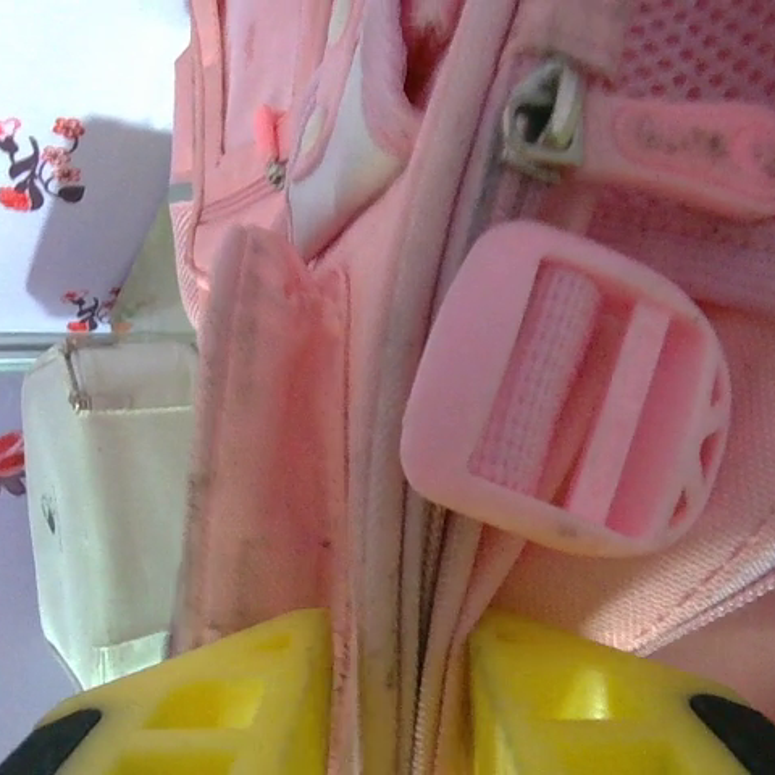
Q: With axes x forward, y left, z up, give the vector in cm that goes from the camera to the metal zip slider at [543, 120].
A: [7.5, -2.0, 3.2]
